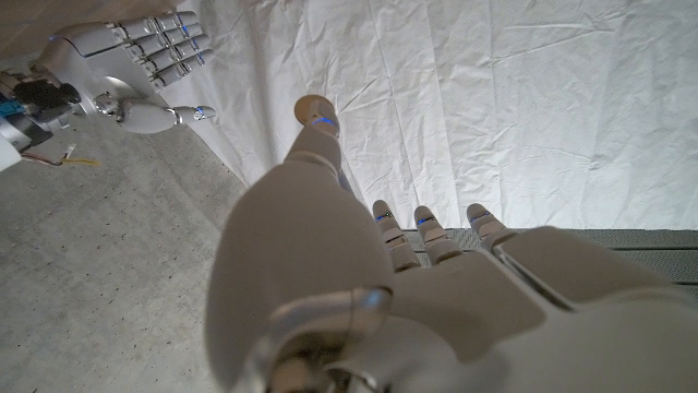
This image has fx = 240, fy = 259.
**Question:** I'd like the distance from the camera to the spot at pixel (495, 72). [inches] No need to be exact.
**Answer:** 22 in.

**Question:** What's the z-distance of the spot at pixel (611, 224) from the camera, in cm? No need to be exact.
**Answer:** 68 cm.

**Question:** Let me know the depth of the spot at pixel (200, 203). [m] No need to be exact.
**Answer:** 0.92 m.

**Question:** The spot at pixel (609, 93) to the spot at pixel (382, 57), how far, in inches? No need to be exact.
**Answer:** 19 in.

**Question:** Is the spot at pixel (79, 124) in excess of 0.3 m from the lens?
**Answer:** Yes.

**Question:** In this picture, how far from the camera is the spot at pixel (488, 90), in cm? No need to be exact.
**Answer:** 58 cm.

